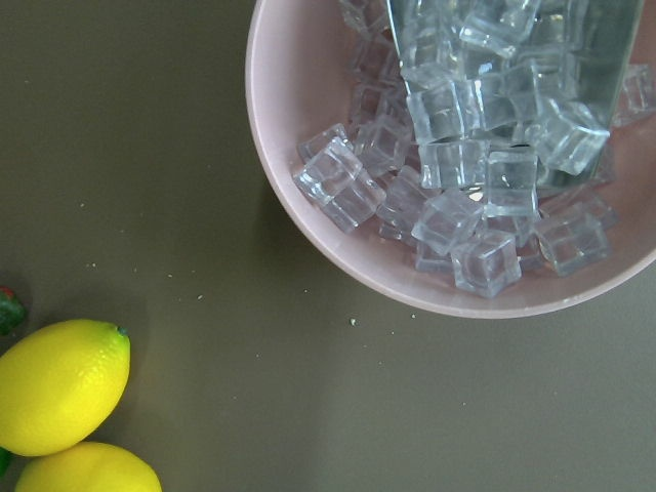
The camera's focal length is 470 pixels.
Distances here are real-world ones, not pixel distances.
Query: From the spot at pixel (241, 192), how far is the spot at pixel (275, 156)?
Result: ~10.0 centimetres
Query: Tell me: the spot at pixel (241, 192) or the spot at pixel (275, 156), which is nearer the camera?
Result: The spot at pixel (275, 156) is nearer the lens.
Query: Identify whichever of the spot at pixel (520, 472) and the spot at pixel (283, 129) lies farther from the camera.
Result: The farther one is the spot at pixel (520, 472).
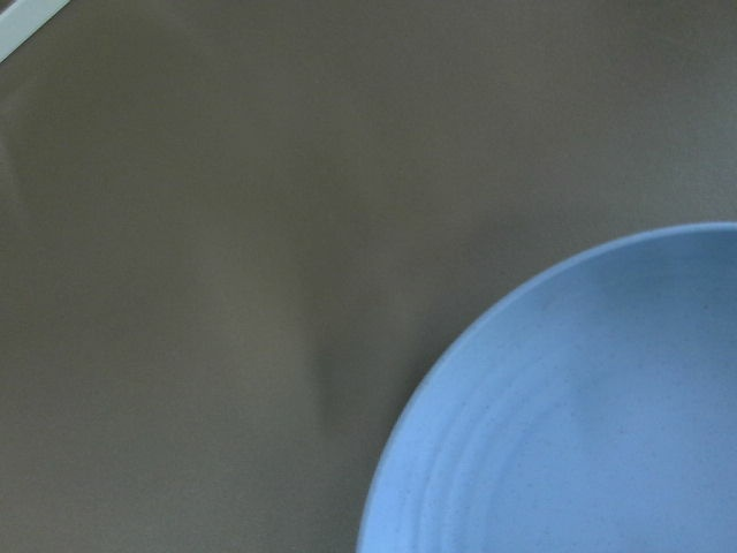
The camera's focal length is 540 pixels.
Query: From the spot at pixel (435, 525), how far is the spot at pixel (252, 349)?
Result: ~8.7 centimetres
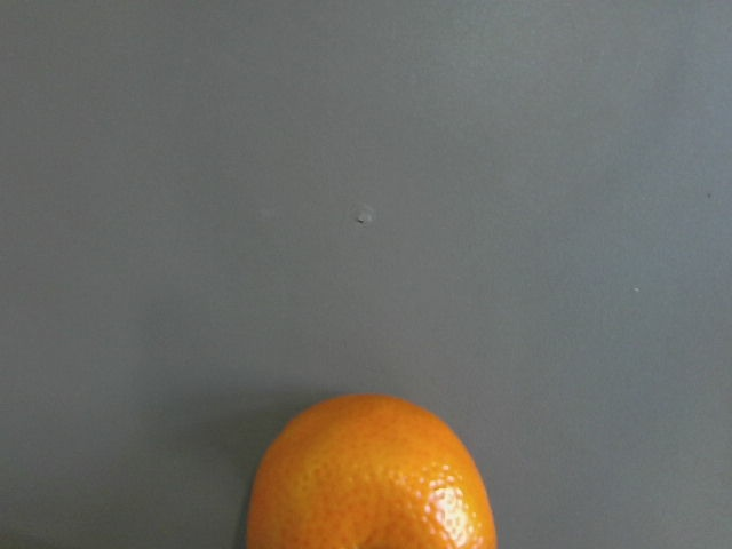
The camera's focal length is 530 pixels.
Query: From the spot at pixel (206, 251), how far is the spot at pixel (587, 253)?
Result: ~13.9 centimetres
